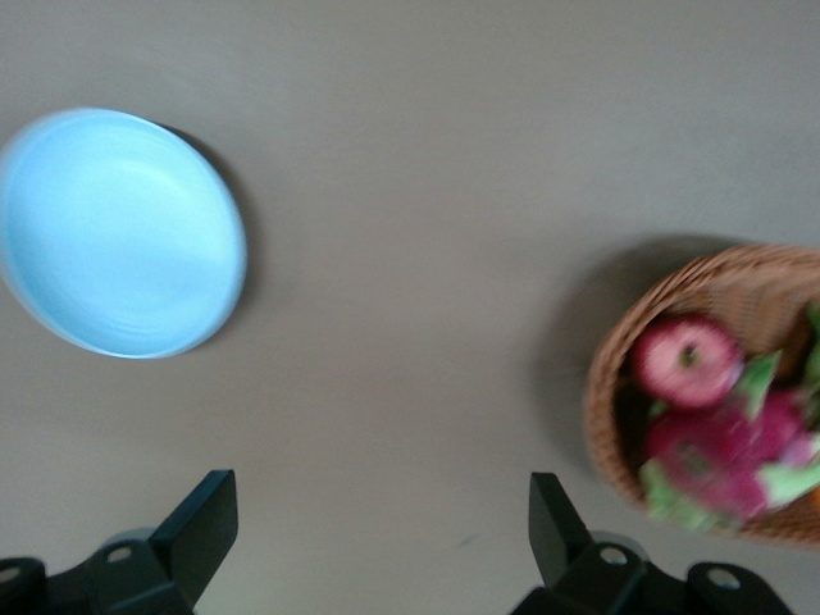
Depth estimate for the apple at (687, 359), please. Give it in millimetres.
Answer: It's 355 millimetres away.
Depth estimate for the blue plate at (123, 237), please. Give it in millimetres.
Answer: It's 410 millimetres away.
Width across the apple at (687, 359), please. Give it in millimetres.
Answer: That'd be about 75 millimetres.
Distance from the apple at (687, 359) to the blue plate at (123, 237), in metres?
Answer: It comes to 0.452 metres.
